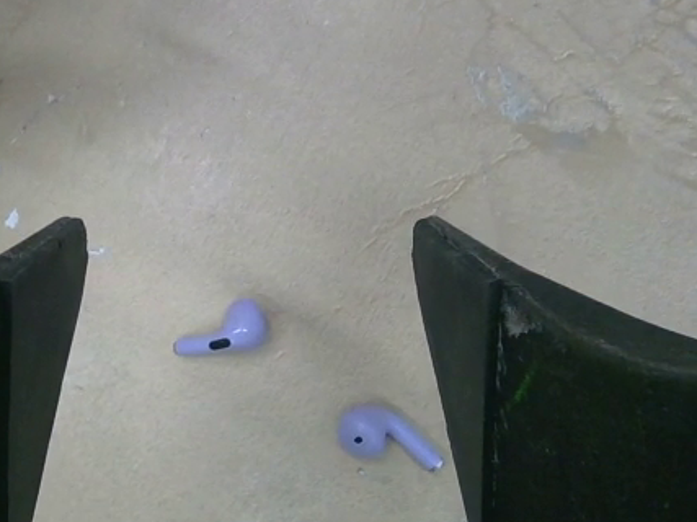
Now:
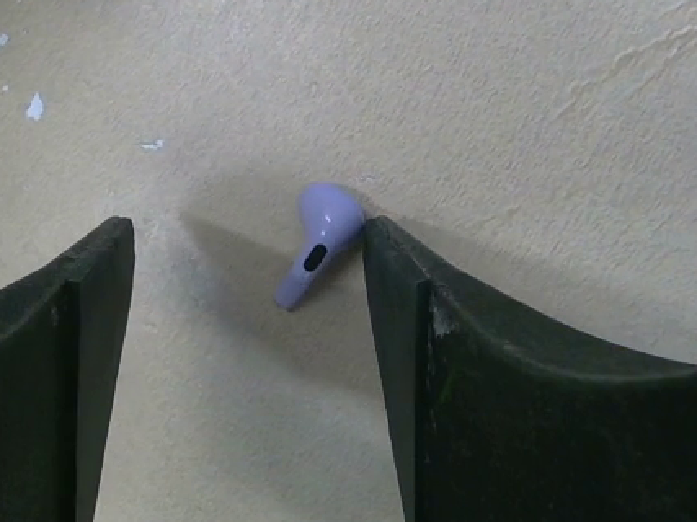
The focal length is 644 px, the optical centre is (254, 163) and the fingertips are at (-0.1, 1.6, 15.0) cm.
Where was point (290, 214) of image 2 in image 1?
[189, 306]
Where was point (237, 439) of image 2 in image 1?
[136, 482]
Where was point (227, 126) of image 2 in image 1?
[151, 241]
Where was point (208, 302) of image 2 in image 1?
[125, 371]
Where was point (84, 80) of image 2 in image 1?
[52, 202]
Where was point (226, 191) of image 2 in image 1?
[145, 287]
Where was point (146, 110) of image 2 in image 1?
[94, 226]
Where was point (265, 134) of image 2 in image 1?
[176, 248]
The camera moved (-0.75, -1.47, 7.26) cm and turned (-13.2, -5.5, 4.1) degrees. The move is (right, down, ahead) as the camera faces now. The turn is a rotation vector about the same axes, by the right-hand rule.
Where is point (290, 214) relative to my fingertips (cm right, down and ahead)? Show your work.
In image 1: (189, 306)
Lens distortion: small
Without the rotation = (189, 306) rotated by (13.2, 5.5, -4.1) degrees = (257, 157)
Disparity in y = 157 - 214 = -57 px
Pixels from centre = 157 - 163 = -6 px
Depth = (focal length · move down - pixels from centre · move ahead) / disparity = (644 · (-1.47) - (-6) · 7.26) / (-57) = (-946.68 - (-43.56)) / (-57) = -903.12 / (-57) = 15.8 cm
Right of the camera = (x - centre x) · depth / focal length = (290 - 254) · 15.8 / 644 = 0.9 cm
Down from the camera = (y - centre y) · depth / focal length = (214 - 163) · 15.8 / 644 = 1.3 cm
Offset = (right, down, depth) - fingertips = (0.9, 1.3, 15.8) - (-0.1, 1.6, 15.0) = (1.0, -0.3, 0.8) cm
Would closing now pinch that exact spot? maybe
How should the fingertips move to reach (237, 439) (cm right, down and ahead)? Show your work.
In image 1: (136, 482)
Lens distortion: small
Without the rotation = (136, 482) rotated by (13.2, 5.5, -4.1) degrees = (222, 316)
Disparity in y = 316 - 439 = -123 px
Pixels from centre = 316 - 163 = 153 px
Depth = (focal length · move down - pixels from centre · move ahead) / disparity = (644 · (-1.47) - 153 · 7.26) / (-123) = (-946.68 - 1110.78) / (-123) = -2057.46 / (-123) = 16.7 cm
Right of the camera = (x - centre x) · depth / focal length = (237 - 254) · 16.7 / 644 = -0.4 cm
Down from the camera = (y - centre y) · depth / focal length = (439 - 163) · 16.7 / 644 = 7.2 cm
Offset = (right, down, depth) - fingertips = (-0.4, 7.2, 16.7) - (-0.1, 1.6, 15.0) = (-0.3, 5.6, 1.7) cm
Would closing now pinch that exact spot? no
